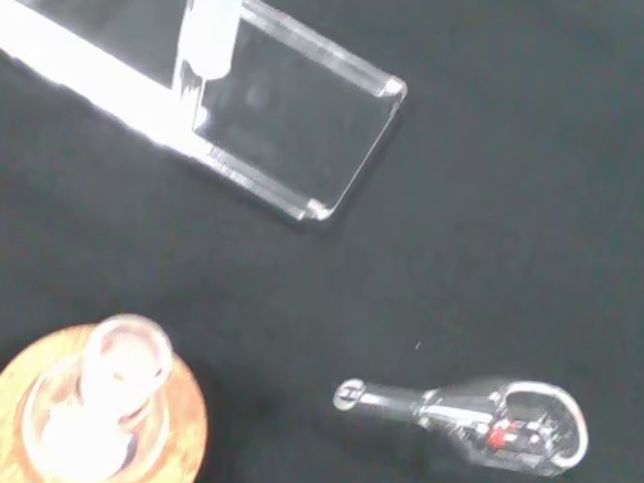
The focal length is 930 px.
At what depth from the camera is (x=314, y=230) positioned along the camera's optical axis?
0.427 m

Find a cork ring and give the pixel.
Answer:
[93,439]

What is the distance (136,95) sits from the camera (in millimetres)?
440

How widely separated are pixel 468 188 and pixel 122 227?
0.171m

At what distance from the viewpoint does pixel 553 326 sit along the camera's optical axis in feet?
1.423

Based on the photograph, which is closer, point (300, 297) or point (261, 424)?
point (261, 424)

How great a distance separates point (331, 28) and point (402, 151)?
82 mm

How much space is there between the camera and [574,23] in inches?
21.46

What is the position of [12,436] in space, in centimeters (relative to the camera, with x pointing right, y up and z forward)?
(-10.6, -6.7, 31.4)

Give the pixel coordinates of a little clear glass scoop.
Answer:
(478,419)

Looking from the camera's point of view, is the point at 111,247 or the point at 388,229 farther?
the point at 388,229

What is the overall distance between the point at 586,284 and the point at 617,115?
0.114 m

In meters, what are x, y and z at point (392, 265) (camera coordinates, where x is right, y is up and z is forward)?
(0.032, -0.011, 0.428)

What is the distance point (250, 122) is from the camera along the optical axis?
17.66 inches

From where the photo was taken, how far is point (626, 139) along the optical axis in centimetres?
50.8

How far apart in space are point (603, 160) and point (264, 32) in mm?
188

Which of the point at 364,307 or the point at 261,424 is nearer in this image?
the point at 261,424

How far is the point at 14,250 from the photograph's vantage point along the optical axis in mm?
384

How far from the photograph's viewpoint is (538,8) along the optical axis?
0.544m
